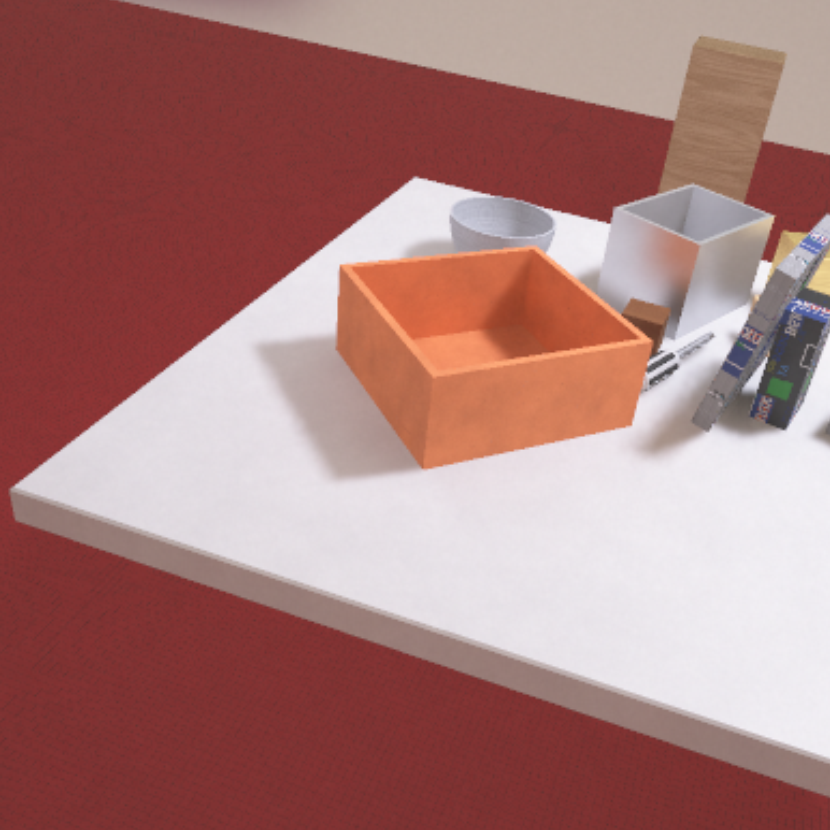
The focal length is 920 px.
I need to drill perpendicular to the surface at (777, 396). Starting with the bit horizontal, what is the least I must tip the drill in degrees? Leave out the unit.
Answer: 0
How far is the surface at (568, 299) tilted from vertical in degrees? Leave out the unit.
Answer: 0
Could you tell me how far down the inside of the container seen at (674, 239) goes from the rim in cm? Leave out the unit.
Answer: 9.6
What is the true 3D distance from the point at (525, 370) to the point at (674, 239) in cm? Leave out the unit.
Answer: 27.6
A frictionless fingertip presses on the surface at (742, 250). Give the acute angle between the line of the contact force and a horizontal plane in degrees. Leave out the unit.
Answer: 0
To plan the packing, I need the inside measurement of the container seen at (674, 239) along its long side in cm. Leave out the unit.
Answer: 13.3
